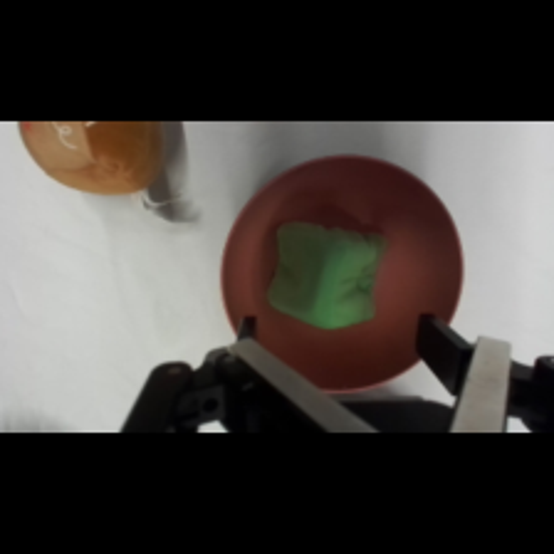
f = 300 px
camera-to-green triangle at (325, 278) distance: 218 millimeters
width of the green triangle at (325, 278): 78 millimeters
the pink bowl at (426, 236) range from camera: 225 millimeters
